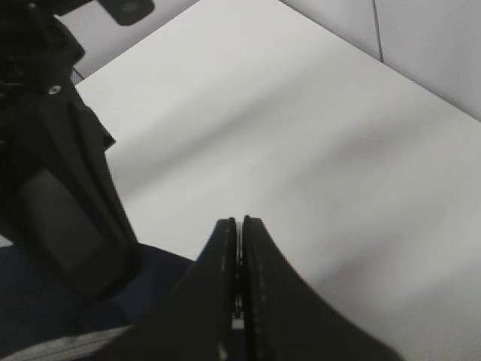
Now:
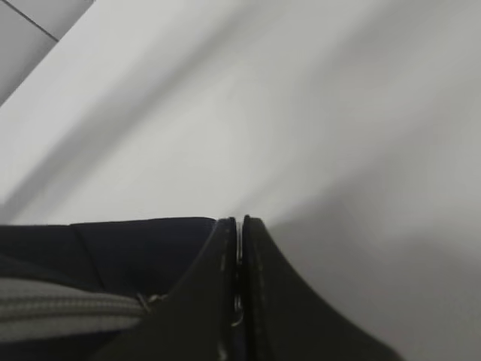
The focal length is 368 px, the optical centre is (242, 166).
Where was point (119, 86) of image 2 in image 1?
[143, 134]
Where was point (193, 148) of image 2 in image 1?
[212, 208]
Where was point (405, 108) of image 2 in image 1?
[407, 212]
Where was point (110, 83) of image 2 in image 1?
[135, 130]
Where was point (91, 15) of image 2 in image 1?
[121, 60]
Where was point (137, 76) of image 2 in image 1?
[162, 129]
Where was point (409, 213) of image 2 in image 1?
[405, 305]
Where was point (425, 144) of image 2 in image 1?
[422, 247]
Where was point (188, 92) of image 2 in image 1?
[212, 155]
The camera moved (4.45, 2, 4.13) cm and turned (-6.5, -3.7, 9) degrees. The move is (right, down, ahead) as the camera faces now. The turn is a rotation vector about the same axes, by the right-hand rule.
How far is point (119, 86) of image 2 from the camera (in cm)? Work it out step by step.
Same point in image 1: (143, 134)
Lens distortion: small
With the camera's turn undone = (143, 134) rotated by (6.5, 3.7, -9) degrees = (160, 106)
Parallax in x = 160 - 119 = 41 px
Pixels from centre = 160 - 242 = -82 px
Depth = (focal length * move right - pixels from centre * move ahead) / parallax = (368 * 4.45 - (-82) * 4.13) / 41 = (1637.6 - (-338.66)) / 41 = 1976.26 / 41 = 48.2 cm
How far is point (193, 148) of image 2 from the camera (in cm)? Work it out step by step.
Same point in image 1: (212, 208)
Lens distortion: small
With the camera's turn undone = (212, 208) rotated by (6.5, 3.7, -9) degrees = (239, 168)
Parallax in x = 239 - 193 = 46 px
Pixels from centre = 239 - 242 = -3 px
Depth = (focal length * move right - pixels from centre * move ahead) / parallax = (368 * 4.45 - (-3) * 4.13) / 46 = (1637.6 - (-12.39)) / 46 = 1649.99 / 46 = 35.9 cm
